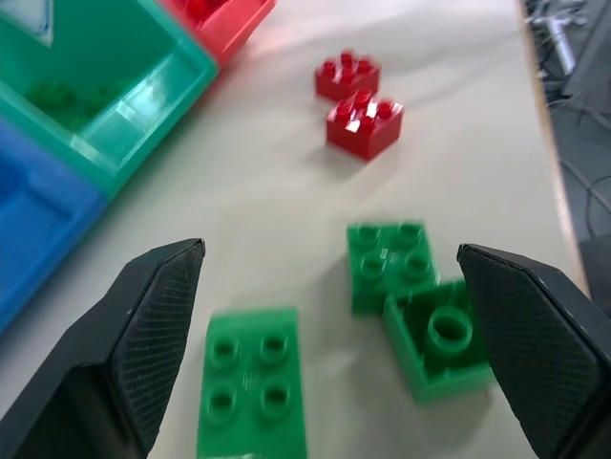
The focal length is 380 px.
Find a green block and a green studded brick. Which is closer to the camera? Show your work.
Green block: at (251, 405), depth ≈ 10.6 cm
Green studded brick: at (391, 257), depth ≈ 14.2 cm
Depths: 10.6 < 14.2
Closer to the camera: green block
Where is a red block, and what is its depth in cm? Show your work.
Position in the image: (364, 124)
Opposite edges: (333, 109), (396, 139)
Apparent size = √((396 − 333)² + (139 − 109)²) = 70 px
Real size ≈ 3.8 cm
Depth = focal length × real size / apparent size = 380 × 3.8 / 70 = 20.6 cm
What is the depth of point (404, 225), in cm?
14.9
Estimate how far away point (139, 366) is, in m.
0.063
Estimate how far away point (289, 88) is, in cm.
26.4
